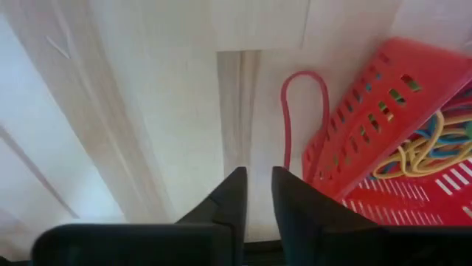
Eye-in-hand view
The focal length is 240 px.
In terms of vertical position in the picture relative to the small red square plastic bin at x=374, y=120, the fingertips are further down.
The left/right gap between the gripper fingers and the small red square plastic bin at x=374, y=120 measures 0.056 meters to the right.
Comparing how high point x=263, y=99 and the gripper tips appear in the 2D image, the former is higher.
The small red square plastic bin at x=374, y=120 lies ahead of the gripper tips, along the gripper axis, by 0.014 meters.
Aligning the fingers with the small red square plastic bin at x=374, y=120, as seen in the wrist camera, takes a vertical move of 0.022 meters up.
